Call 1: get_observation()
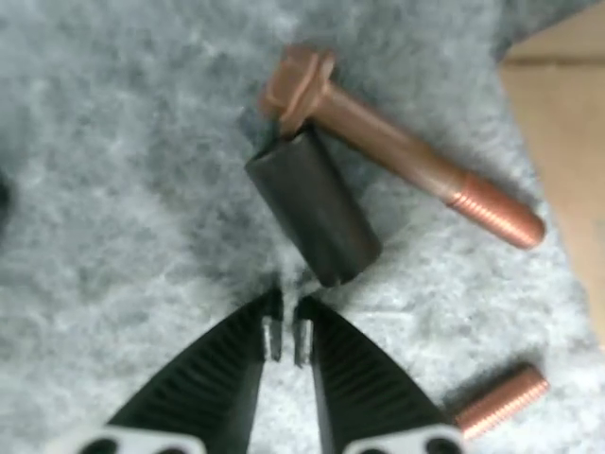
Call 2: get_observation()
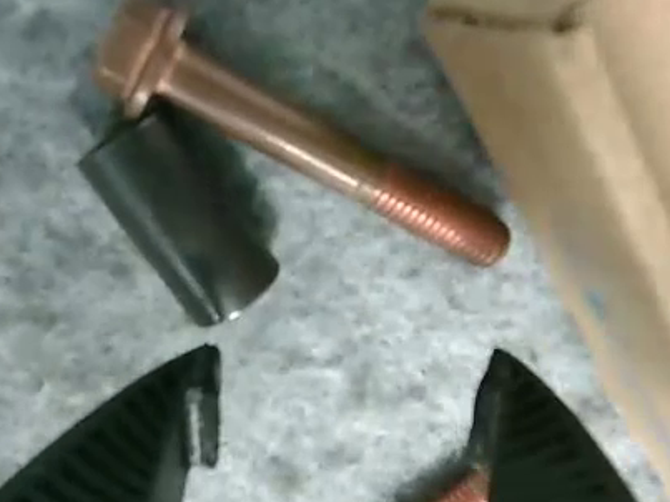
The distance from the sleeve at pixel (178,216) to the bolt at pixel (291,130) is 2 centimetres.
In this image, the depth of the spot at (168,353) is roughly 14 centimetres.
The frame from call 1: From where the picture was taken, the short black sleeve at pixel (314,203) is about 9 centimetres away.
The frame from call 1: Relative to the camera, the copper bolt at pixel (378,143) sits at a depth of 8 centimetres.
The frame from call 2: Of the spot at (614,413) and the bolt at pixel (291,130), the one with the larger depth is the spot at (614,413).
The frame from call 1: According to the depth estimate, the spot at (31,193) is 9 centimetres from the camera.
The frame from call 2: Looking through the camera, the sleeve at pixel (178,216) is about 11 centimetres away.
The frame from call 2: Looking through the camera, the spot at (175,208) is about 11 centimetres away.
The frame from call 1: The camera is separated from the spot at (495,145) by 8 centimetres.
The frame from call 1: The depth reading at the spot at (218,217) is 9 centimetres.
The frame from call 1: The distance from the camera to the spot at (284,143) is 8 centimetres.
